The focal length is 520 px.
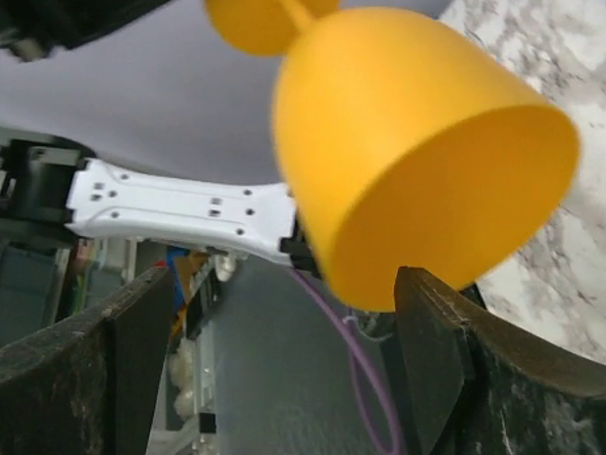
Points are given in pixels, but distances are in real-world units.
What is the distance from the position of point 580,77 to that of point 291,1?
0.943 ft

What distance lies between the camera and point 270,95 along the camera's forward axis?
687 mm

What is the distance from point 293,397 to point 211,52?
0.43 m

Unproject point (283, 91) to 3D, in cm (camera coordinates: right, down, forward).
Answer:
(-0.6, -4.6, 17.5)

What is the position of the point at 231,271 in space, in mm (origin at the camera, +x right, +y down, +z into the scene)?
(-122, 73, 887)

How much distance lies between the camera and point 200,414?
0.81 m

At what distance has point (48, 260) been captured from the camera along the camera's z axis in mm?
2167

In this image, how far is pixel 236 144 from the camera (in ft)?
2.43

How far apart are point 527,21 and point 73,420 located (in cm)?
50.6

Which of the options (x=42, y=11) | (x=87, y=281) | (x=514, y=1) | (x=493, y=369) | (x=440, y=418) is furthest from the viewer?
(x=87, y=281)

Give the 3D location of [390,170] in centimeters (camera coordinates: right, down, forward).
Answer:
(2.1, -1.3, 12.3)

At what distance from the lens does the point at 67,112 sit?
2.160 ft

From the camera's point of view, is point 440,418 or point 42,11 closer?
point 440,418

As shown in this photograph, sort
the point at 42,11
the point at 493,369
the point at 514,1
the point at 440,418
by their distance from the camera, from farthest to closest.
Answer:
the point at 514,1, the point at 42,11, the point at 440,418, the point at 493,369

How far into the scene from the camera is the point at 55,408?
7.7 cm

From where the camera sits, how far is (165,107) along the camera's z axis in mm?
675

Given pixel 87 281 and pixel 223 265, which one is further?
pixel 87 281

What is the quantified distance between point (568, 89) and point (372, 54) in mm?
339

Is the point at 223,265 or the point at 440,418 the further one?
the point at 223,265

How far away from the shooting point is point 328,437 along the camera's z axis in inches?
22.05

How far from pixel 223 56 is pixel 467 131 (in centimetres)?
56.1

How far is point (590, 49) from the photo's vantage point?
15.92 inches
